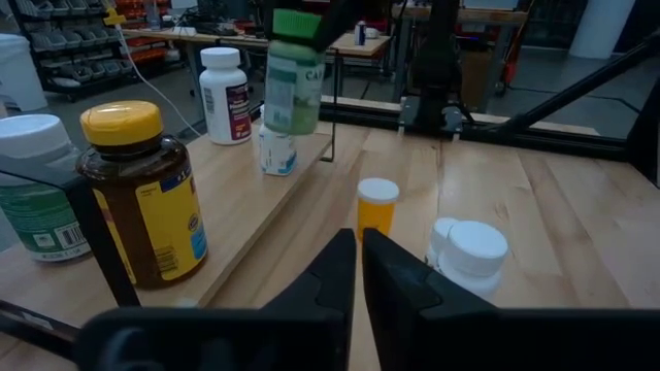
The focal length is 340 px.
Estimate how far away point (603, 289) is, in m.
0.343
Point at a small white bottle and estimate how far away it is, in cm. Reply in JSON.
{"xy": [223, 78], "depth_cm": 44.7}
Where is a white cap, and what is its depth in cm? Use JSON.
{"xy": [477, 247], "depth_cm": 24.8}
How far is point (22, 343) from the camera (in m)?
0.269
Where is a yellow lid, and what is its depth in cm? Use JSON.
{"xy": [122, 123], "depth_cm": 20.8}
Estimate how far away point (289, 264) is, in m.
0.359
